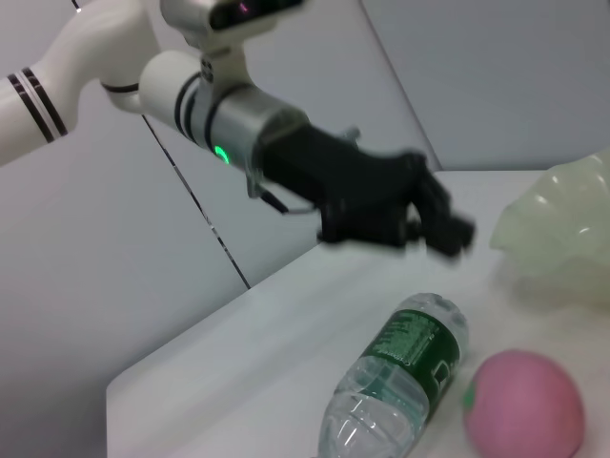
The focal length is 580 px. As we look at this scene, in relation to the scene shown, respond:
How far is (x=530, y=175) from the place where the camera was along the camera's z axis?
72.4 cm

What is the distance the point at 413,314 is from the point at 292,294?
357mm

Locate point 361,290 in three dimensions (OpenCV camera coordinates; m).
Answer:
(0.058, 0.069, 0.662)

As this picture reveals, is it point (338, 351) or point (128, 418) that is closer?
point (338, 351)

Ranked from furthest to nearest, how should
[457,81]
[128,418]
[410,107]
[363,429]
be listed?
[410,107]
[457,81]
[128,418]
[363,429]

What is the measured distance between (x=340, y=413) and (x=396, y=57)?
63.6 cm

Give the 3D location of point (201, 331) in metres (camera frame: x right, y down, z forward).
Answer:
(-0.152, 0.141, 0.803)

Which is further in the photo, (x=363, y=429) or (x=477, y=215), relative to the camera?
(x=477, y=215)

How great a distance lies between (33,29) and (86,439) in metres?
0.557

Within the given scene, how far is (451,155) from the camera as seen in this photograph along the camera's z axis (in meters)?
0.895

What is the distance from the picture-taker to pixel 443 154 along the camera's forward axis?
0.912 meters

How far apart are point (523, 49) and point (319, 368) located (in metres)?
0.411

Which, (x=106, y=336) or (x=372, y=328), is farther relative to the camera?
(x=106, y=336)

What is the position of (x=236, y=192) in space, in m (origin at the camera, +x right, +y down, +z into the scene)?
(-0.113, -0.058, 0.872)

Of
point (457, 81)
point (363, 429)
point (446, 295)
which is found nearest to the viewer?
point (363, 429)

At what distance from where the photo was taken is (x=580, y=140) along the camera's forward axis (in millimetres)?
648

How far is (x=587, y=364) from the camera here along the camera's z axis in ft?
1.237

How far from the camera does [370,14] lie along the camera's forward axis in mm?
864

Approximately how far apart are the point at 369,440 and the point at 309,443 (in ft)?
0.337

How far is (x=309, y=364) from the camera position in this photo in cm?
56.3

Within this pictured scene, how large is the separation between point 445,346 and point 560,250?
14.9 cm

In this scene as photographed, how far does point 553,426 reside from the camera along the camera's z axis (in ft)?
0.988

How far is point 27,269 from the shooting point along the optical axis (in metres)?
0.768
